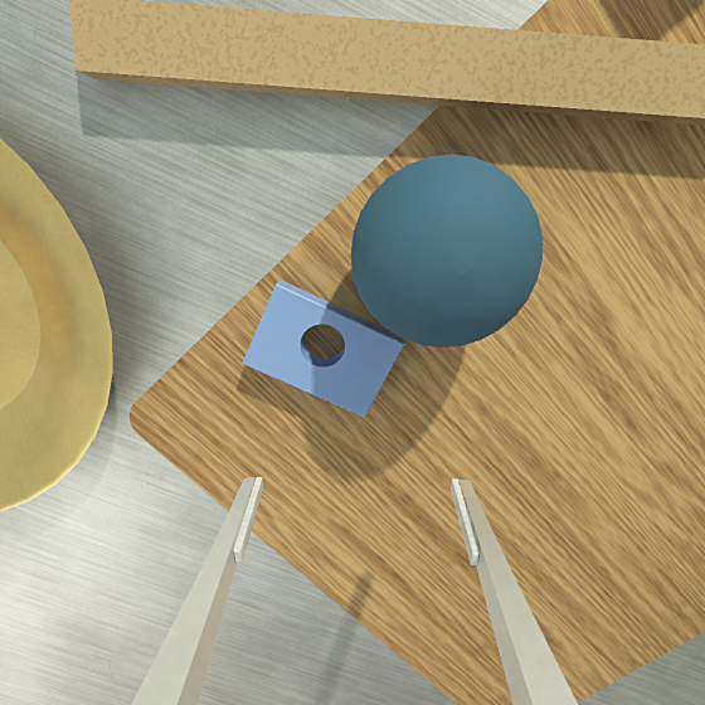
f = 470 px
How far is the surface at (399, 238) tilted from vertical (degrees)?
About 54°
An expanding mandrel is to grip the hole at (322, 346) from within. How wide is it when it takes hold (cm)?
About 2cm
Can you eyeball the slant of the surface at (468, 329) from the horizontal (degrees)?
About 41°
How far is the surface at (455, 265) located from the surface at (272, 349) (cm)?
About 10cm
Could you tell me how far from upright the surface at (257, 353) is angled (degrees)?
About 90°
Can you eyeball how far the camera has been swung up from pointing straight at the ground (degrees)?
About 18°
